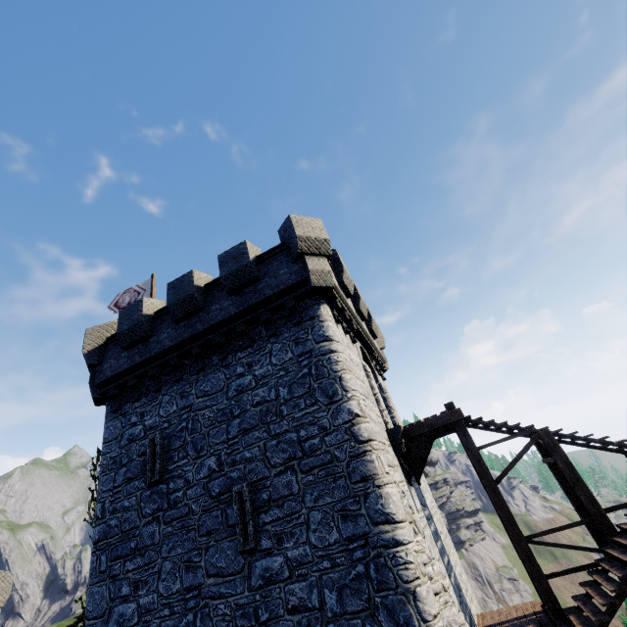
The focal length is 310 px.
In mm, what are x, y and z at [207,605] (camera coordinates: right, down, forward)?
(-2689, 7397, 7930)

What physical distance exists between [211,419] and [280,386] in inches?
105

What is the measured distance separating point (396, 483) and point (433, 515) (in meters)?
5.66

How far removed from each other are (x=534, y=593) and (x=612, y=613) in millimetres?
91596

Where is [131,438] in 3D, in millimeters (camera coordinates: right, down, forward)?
(-6535, 4492, 11273)

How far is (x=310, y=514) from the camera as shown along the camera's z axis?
791cm

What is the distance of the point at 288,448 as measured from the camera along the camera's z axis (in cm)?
887

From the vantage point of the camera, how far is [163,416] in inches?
439

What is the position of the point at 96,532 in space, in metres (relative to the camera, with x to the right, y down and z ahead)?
(-7.02, 7.08, 10.14)

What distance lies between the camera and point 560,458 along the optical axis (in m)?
9.86

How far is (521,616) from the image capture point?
9.91m

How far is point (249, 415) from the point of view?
9805 mm

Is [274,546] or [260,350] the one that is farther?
[260,350]

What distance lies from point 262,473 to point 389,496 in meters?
3.53

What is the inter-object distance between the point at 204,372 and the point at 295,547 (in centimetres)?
615

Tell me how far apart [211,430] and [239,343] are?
9.84ft

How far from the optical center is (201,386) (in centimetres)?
1105

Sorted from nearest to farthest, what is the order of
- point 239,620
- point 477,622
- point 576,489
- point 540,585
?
1. point 239,620
2. point 540,585
3. point 576,489
4. point 477,622

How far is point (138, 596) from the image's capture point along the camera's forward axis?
871 centimetres

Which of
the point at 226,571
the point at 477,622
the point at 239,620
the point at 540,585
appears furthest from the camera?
the point at 477,622

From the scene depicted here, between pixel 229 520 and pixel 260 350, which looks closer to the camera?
pixel 229 520

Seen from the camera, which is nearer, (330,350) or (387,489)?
(387,489)

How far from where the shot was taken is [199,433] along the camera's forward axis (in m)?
10.2
